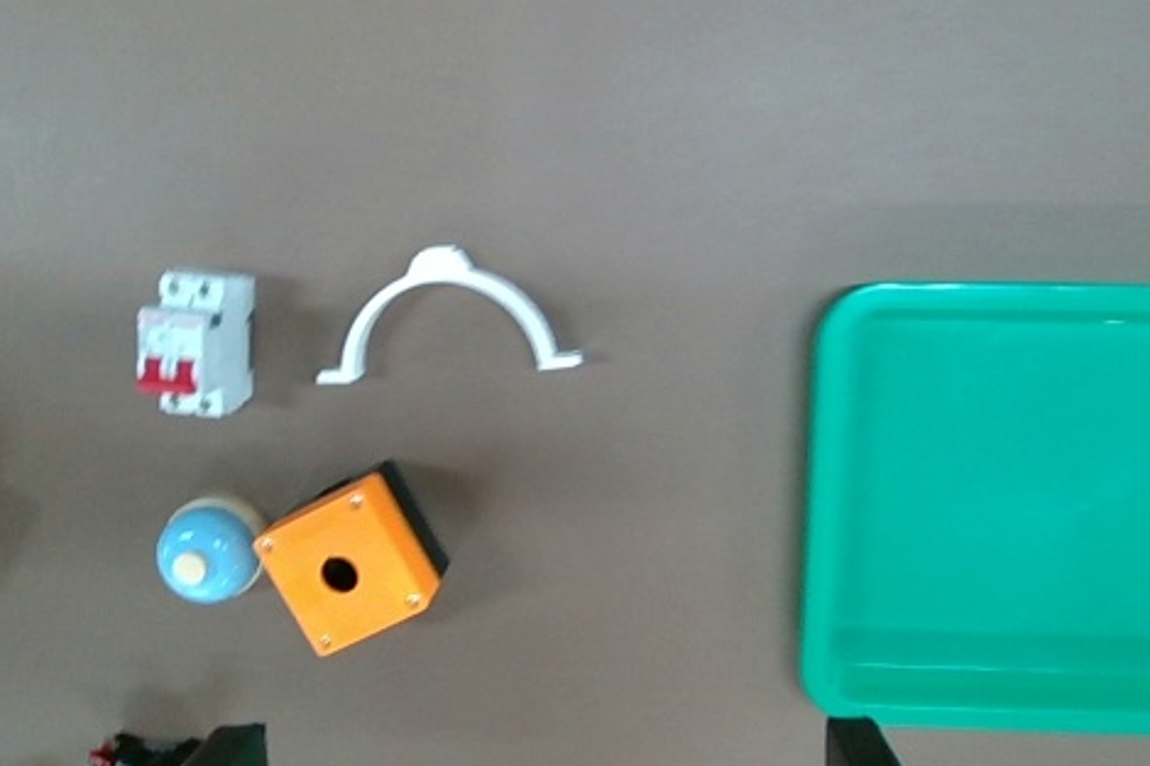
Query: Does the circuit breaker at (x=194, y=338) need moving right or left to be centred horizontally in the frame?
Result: right
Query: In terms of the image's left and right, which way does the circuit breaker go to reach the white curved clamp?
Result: right
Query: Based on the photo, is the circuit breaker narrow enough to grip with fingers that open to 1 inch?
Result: No.
